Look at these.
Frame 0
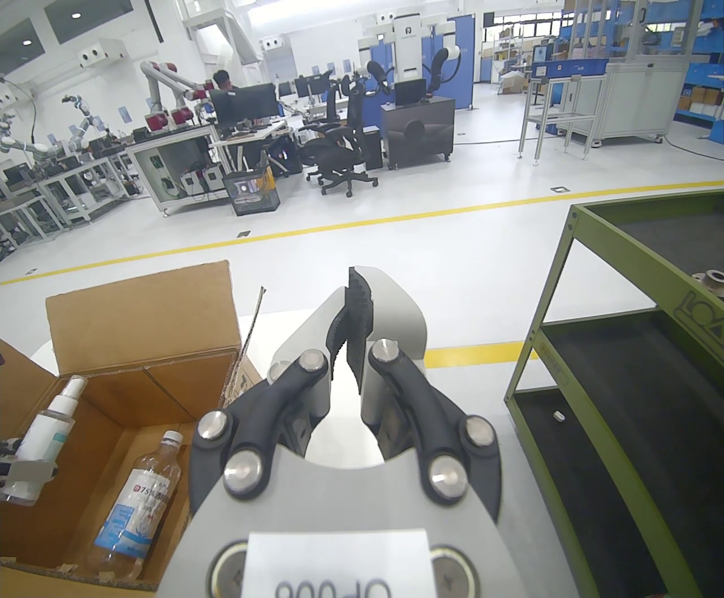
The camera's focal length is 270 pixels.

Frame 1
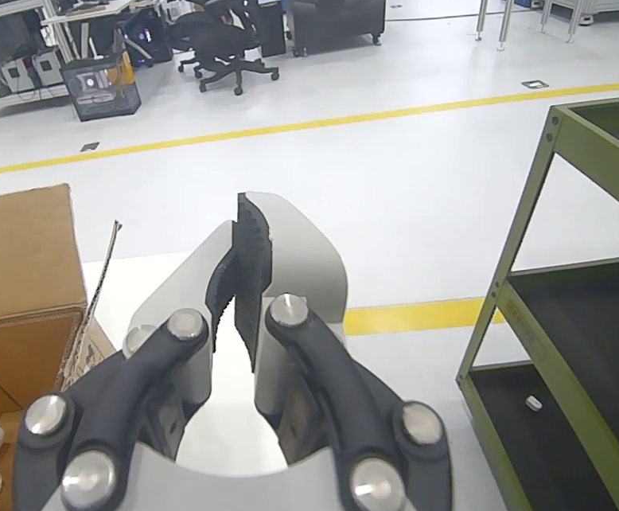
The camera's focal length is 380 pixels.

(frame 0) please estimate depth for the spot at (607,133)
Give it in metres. Maybe 2.69 m.
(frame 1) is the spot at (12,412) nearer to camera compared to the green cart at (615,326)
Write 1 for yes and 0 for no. 1
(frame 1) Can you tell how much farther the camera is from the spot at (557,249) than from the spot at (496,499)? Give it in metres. Looks like 0.52 m.
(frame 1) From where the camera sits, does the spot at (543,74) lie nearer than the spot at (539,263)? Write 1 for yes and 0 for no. 0
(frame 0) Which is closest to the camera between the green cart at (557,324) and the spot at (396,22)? The green cart at (557,324) is in front.
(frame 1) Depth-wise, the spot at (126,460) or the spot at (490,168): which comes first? That's the spot at (126,460).
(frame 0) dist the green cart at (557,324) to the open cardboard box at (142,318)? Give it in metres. Looks like 0.86 m.
